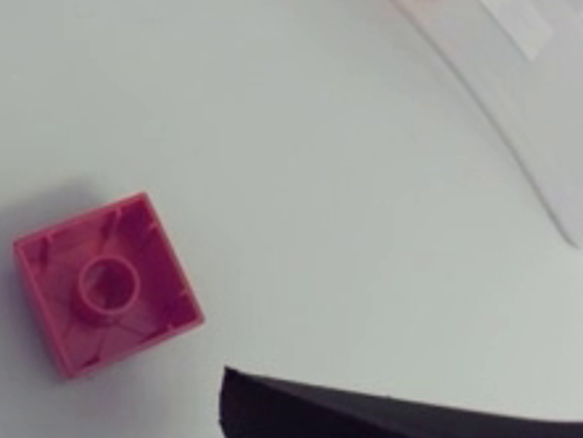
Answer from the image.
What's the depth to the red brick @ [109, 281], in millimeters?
Looks like 125 millimeters.
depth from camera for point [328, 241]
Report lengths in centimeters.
Close to 17.2 centimeters.
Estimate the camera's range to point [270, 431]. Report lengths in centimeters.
Around 9.3 centimeters.
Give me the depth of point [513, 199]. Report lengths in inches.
8.4 inches or so.
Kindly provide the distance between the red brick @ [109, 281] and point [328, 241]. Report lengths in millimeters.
Around 69 millimeters, point to point.
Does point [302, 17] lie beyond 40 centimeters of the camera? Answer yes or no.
No.
